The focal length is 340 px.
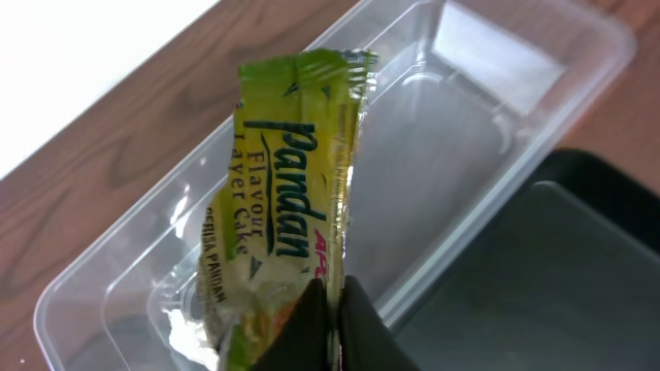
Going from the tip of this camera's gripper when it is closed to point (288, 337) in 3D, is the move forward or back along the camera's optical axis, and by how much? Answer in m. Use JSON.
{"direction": "back", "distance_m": 0.033}

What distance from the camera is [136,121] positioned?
0.330 meters

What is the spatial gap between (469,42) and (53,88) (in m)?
0.366

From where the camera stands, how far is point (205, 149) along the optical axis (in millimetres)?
192

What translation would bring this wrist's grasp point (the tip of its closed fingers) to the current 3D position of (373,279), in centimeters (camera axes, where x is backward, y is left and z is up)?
(-15.1, -3.5, -3.6)

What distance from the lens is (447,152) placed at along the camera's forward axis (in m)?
0.269

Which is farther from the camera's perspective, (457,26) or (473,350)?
(457,26)

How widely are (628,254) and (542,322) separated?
0.076m

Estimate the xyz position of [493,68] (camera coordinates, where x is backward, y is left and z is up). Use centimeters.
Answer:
(-24.7, -12.4, 8.6)

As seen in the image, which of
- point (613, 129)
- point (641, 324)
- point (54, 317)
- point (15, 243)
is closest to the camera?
point (54, 317)

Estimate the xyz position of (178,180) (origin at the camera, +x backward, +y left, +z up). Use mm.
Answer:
(-191, 84, 2)

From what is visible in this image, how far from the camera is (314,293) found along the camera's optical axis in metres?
0.081

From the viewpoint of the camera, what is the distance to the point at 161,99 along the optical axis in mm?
334

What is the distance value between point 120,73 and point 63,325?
26.7cm

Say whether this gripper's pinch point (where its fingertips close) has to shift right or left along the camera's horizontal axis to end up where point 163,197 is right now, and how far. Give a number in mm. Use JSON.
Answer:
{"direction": "left", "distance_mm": 93}

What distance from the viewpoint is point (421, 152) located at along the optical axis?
27.2 centimetres

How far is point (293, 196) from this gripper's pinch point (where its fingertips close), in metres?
0.033

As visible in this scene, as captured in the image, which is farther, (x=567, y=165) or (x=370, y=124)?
(x=370, y=124)

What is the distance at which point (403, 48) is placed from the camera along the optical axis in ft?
0.883

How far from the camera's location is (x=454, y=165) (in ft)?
0.867

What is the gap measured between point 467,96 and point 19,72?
0.382 meters

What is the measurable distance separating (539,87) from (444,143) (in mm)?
75

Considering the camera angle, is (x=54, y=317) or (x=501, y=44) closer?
(x=54, y=317)

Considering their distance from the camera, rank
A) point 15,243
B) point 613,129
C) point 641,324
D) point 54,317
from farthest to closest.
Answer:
point 15,243 → point 613,129 → point 641,324 → point 54,317

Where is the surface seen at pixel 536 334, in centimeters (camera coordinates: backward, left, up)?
(-22.0, -13.9, -10.0)

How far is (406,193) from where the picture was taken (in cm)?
26.4

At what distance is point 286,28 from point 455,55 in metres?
0.171
